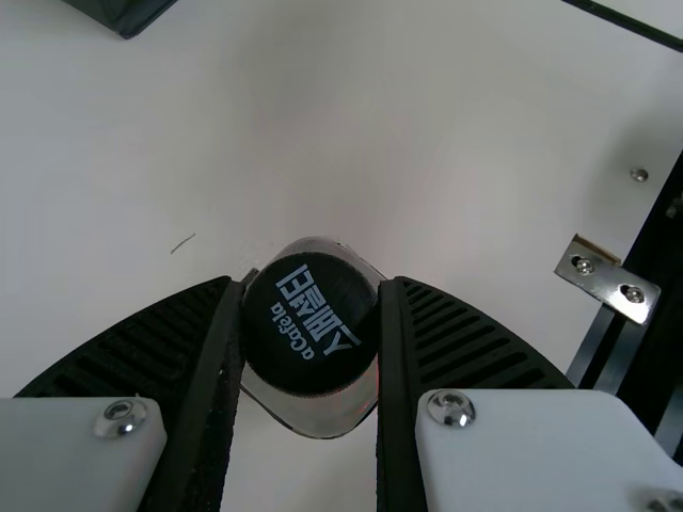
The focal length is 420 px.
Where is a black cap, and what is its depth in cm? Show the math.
Pixel: (310, 306)
Edge pixels: (310, 253), (310, 395)
Size in the image = 395 - 253 = 142 px
Actual size: about 4.0 cm
Depth = focal length * actual size / size in the image = 420 * 4.0 / 142 = 11.8 cm
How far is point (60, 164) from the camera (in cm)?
34.2
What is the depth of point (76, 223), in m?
0.32
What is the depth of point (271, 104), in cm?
36.2
